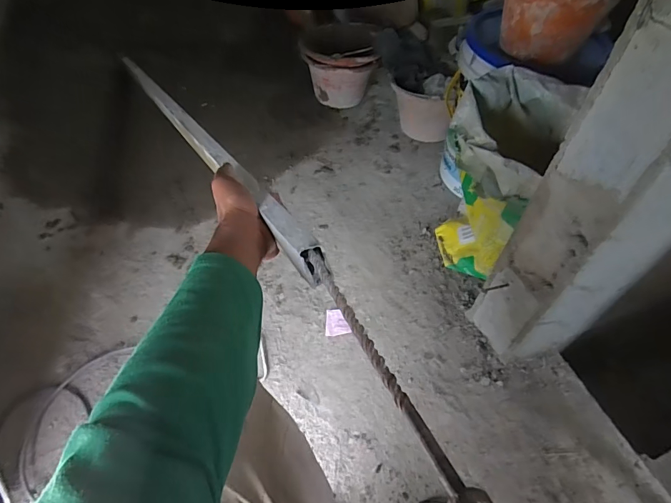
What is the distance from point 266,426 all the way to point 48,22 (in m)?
1.770

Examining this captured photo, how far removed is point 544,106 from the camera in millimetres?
773

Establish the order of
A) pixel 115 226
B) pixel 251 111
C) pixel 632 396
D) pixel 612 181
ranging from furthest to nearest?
pixel 251 111 → pixel 115 226 → pixel 632 396 → pixel 612 181

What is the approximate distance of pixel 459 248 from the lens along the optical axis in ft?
3.255

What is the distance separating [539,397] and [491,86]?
1.927 feet

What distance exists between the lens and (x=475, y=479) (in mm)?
691

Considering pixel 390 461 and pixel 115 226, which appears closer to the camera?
pixel 390 461

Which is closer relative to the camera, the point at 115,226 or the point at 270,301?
the point at 270,301

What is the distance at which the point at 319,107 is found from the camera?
1.389m

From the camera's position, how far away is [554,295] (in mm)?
642

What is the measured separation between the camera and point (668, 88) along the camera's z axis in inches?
16.70

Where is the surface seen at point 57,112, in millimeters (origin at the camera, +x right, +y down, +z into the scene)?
(-876, -438, 1325)

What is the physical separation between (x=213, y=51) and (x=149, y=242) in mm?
857

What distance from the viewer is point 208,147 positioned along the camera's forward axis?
2.143ft

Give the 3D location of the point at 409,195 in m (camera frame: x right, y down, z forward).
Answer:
(0.201, -0.152, 1.137)

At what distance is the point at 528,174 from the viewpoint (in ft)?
2.368

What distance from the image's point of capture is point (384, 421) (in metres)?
0.770

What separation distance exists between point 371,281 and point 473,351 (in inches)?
10.30

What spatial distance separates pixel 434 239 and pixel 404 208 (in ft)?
0.423

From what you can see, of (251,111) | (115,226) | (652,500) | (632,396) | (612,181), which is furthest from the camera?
(251,111)

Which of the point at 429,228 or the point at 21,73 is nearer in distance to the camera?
the point at 429,228

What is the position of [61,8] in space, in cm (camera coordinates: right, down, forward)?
(-99.6, -88.3, 153.0)

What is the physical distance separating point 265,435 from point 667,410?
2.816 feet
